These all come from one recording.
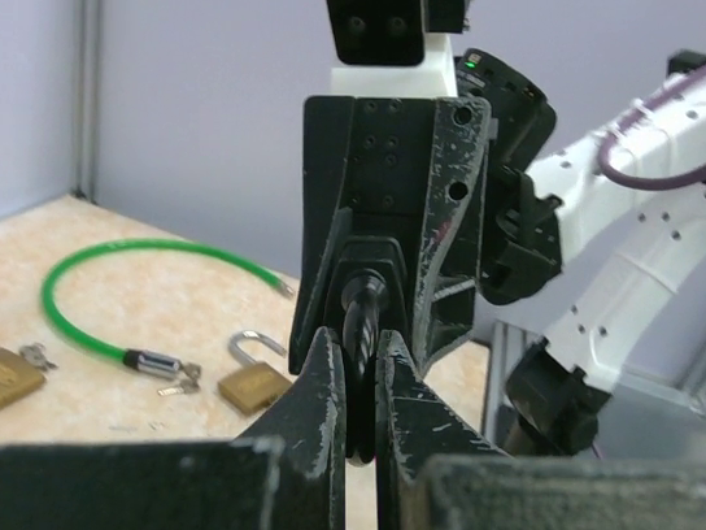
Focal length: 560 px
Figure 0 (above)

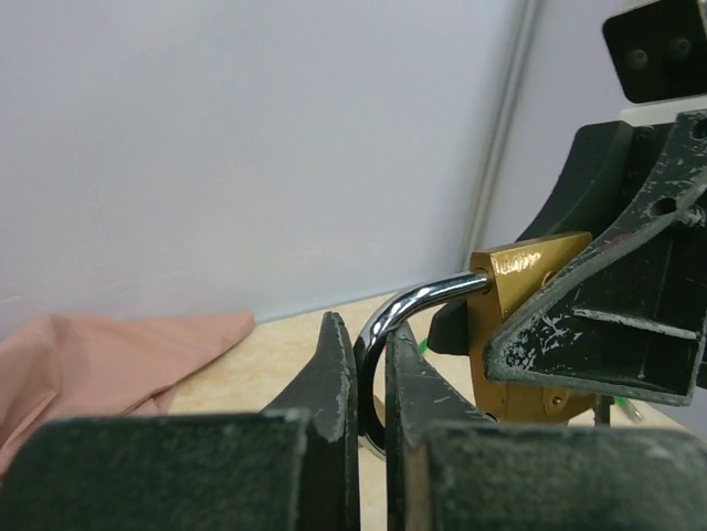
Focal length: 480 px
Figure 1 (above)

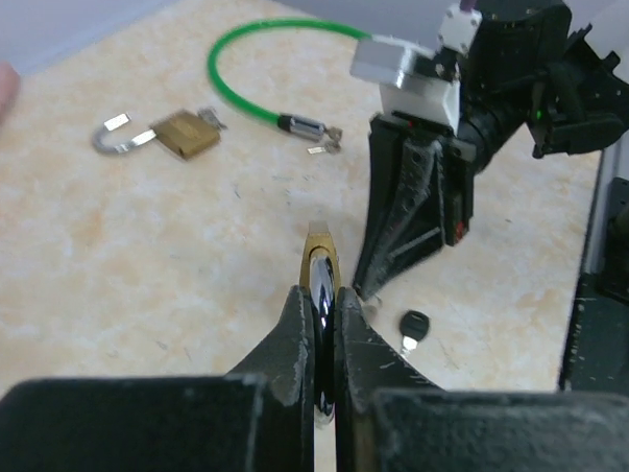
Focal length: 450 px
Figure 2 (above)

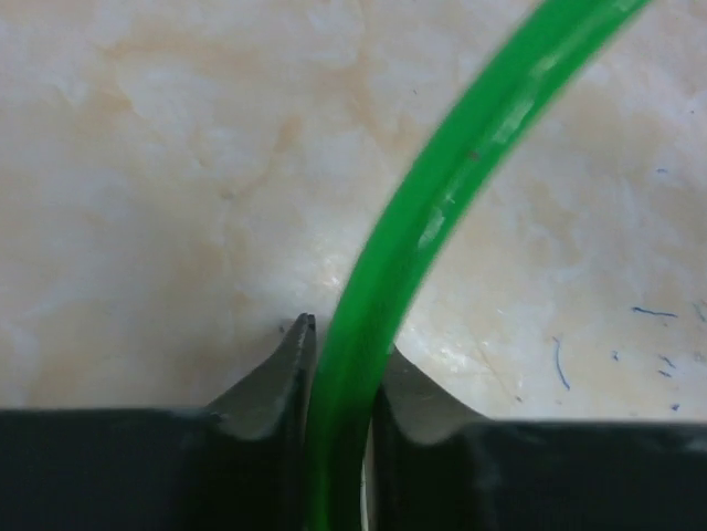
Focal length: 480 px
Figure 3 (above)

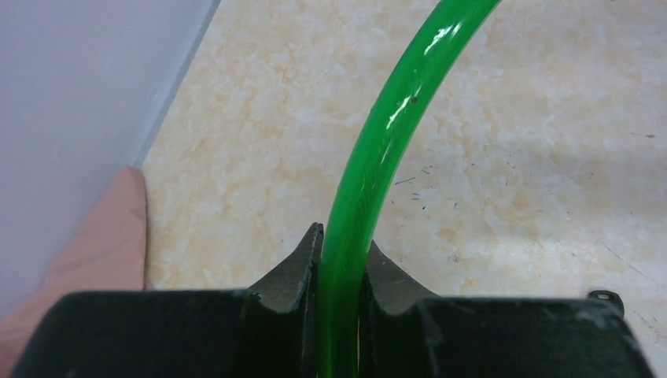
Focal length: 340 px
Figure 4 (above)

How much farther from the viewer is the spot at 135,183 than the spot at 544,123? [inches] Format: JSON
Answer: {"result_in": 2.7}
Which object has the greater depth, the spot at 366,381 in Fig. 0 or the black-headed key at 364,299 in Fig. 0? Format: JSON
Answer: {"result": "black-headed key at 364,299 in Fig. 0"}
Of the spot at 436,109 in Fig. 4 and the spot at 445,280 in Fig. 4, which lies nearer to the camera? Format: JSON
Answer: {"result": "spot at 445,280 in Fig. 4"}
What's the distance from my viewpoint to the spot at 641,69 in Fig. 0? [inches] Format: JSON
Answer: {"result_in": 26.6}
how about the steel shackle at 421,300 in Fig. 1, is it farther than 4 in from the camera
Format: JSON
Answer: {"result": true}
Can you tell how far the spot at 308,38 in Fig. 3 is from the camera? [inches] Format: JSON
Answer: {"result_in": 6.7}
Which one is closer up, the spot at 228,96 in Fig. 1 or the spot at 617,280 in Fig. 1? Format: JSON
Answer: {"result": "spot at 617,280 in Fig. 1"}
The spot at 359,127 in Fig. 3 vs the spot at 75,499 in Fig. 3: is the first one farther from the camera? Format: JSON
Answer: {"result": true}
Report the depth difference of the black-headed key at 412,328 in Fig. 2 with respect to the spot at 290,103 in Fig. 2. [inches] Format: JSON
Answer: {"result_in": -8.0}
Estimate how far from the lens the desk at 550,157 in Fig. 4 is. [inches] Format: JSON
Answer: {"result_in": 14.5}
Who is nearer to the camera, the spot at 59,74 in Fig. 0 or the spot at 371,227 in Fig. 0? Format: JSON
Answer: {"result": "spot at 371,227 in Fig. 0"}
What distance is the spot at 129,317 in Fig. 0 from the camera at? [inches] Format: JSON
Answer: {"result_in": 26.3}
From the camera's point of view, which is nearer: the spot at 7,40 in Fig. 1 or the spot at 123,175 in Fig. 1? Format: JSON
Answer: {"result": "spot at 7,40 in Fig. 1"}
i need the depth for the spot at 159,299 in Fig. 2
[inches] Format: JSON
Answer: {"result_in": 15.8}
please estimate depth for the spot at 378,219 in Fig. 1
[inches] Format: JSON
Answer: {"result_in": 31.6}
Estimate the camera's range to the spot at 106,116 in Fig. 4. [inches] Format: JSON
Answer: {"result_in": 18.0}
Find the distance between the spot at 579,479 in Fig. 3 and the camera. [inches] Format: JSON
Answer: {"result_in": 1.2}
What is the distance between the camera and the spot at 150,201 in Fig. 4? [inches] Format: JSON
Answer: {"result_in": 18.1}
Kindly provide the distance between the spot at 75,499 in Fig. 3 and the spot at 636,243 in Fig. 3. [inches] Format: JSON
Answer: {"result_in": 8.9}
